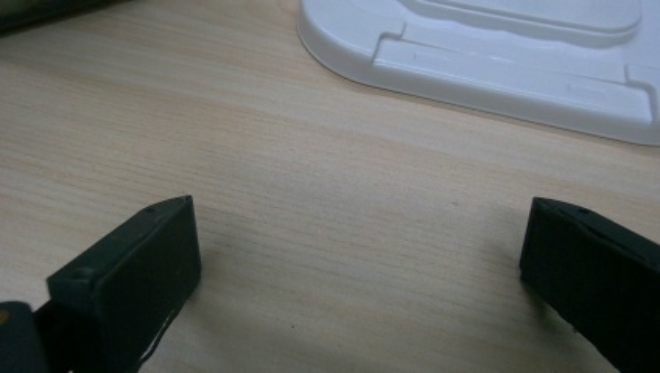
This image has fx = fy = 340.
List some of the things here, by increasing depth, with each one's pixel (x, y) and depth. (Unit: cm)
1. dark green object: [601, 275], 7.1 cm
2. white plastic tray: [586, 66], 12.3 cm

